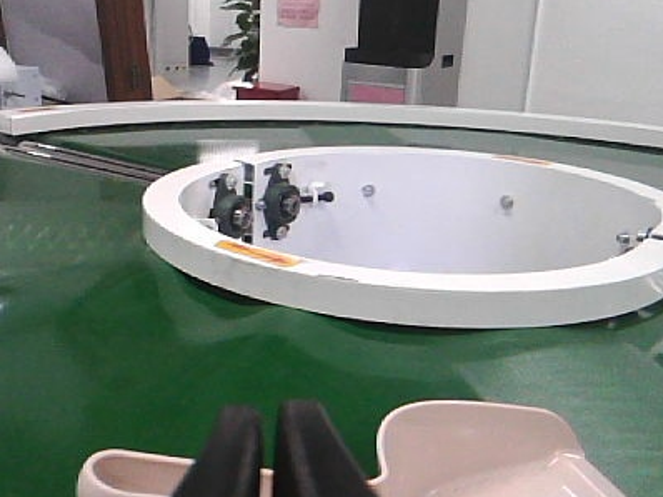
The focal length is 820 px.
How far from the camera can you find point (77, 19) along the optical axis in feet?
6.505

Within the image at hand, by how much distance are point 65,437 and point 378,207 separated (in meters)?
0.800

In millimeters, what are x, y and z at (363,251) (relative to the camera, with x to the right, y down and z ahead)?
(46, 4, 1215)

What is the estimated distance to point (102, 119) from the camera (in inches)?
59.36

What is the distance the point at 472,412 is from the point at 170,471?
0.660ft

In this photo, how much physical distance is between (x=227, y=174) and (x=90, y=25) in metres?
1.134

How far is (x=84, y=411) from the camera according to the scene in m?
0.499

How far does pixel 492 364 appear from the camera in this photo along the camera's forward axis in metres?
0.606

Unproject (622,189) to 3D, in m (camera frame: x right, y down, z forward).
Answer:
(0.352, -0.072, 1.039)

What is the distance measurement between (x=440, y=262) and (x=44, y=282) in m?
0.660

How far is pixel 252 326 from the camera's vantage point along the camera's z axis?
0.641 m

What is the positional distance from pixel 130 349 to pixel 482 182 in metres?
0.733

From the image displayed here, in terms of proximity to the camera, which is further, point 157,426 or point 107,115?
point 107,115

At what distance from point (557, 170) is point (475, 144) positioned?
0.455 meters

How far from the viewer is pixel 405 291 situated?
64.4 cm

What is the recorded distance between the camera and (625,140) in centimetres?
163.4

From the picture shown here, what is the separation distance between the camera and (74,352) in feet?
1.893

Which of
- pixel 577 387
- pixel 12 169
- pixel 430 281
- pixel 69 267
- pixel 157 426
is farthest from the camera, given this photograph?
pixel 12 169

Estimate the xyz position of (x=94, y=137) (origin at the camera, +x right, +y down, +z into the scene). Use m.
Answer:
(-0.415, -0.194, 1.413)

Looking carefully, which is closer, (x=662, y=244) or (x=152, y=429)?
(x=152, y=429)

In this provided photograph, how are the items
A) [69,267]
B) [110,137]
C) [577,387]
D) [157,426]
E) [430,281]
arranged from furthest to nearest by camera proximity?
[110,137] > [69,267] > [430,281] > [577,387] > [157,426]

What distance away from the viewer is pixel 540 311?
0.663 m
